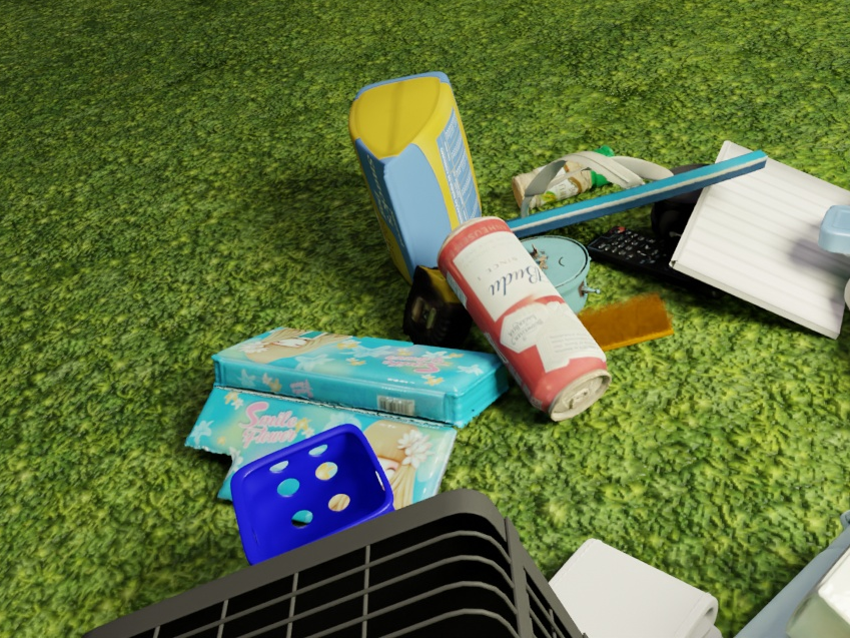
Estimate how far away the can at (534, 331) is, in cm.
71.6
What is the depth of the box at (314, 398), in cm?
70.6
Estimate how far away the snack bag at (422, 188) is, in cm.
87.0
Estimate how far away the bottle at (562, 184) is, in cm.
96.7
